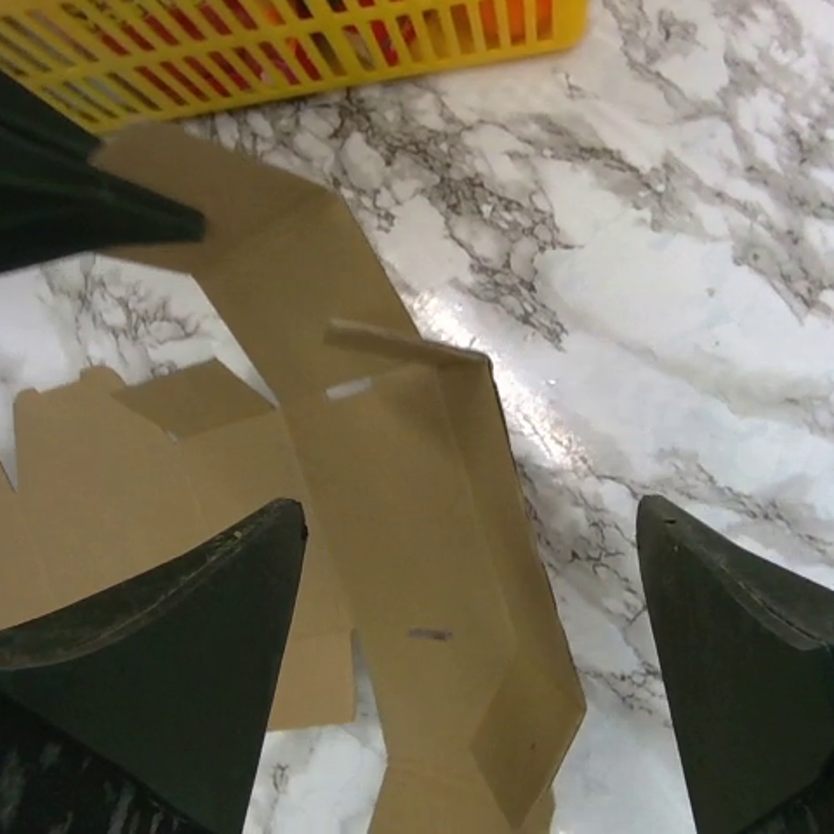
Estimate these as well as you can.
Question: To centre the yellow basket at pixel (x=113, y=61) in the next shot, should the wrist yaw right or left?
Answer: left

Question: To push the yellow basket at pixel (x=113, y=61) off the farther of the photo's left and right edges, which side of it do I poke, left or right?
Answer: left

